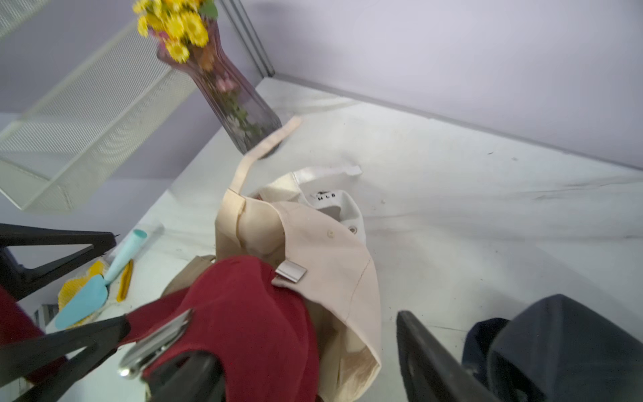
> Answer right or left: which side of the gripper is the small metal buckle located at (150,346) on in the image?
Left.
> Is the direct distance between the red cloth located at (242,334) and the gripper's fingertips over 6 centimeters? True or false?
False.
